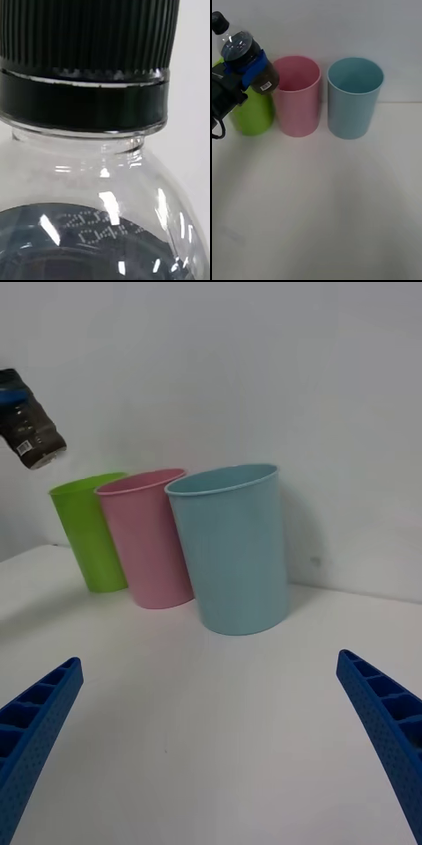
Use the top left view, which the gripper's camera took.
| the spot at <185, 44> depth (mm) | 459 |
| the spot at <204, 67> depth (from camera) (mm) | 490 |
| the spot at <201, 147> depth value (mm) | 524 |
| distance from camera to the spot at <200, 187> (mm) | 544 |
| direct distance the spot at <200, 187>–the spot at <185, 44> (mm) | 208 |
